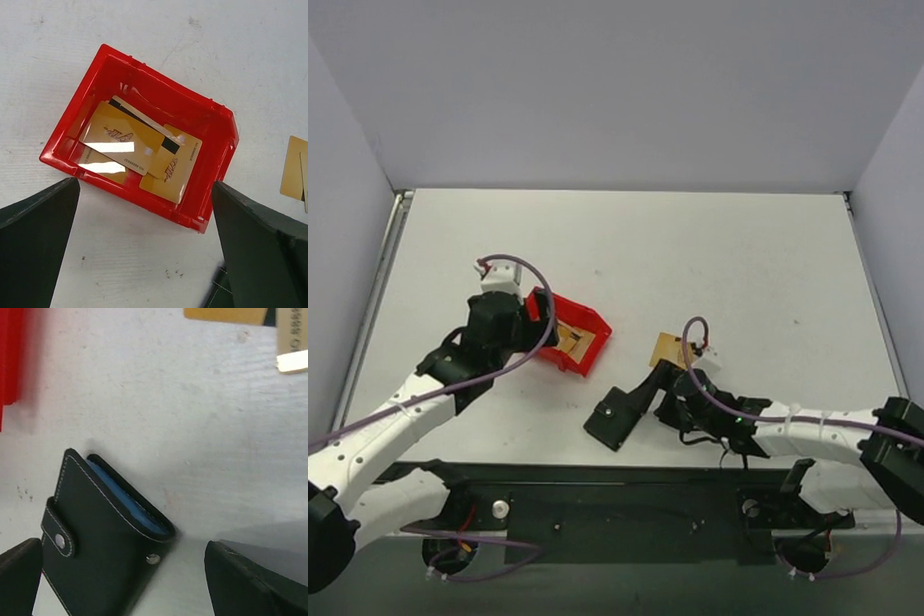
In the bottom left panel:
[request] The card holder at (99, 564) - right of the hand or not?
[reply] No
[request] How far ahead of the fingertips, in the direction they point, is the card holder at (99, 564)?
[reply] Around 1 cm forward.
